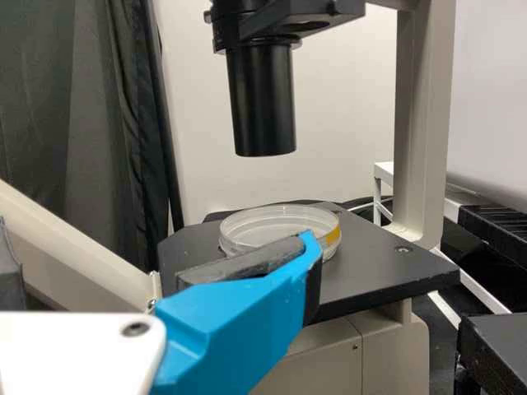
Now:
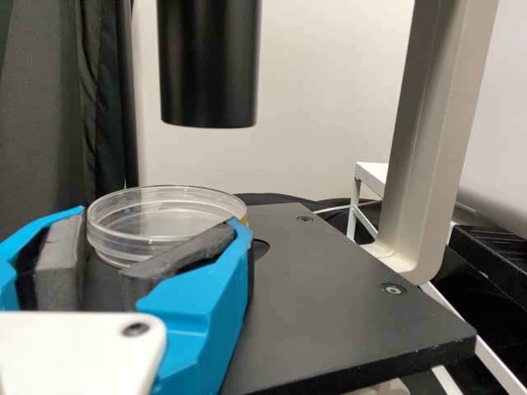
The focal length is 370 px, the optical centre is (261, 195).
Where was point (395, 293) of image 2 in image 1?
[405, 252]
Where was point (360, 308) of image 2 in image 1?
[380, 262]
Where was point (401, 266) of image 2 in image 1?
[412, 237]
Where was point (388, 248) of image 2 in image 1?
[401, 226]
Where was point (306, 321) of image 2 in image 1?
[344, 272]
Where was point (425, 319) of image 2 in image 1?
[424, 264]
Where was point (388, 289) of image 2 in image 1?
[399, 250]
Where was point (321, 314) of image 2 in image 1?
[354, 268]
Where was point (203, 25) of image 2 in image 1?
[260, 94]
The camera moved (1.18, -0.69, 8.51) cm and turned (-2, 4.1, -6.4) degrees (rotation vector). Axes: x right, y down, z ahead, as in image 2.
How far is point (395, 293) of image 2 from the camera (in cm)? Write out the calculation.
Same point in image 1: (405, 252)
Lens distortion: small
With the camera's turn undone = (405, 252) rotated by (2, -4.1, 6.4) degrees = (368, 251)
Parallax in y = 251 - 293 = -42 px
Pixels from centre = 251 - 195 = 56 px
Depth = (focal length * move down - pixels from centre * move ahead) / parallax = (370 * (-0.69) - 56 * 8.51) / (-42) = (-255.3 - 476.56) / (-42) = -731.86 / (-42) = 17.4 cm
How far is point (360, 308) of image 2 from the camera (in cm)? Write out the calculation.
Same point in image 1: (380, 262)
Lens distortion: small
With the camera's turn undone = (380, 262) rotated by (2, -4.1, 6.4) degrees = (344, 259)
Parallax in y = 259 - 308 = -49 px
Pixels from centre = 259 - 195 = 64 px
Depth = (focal length * move down - pixels from centre * move ahead) / parallax = (370 * (-0.69) - 64 * 8.51) / (-49) = (-255.3 - 544.64) / (-49) = -799.94 / (-49) = 16.3 cm
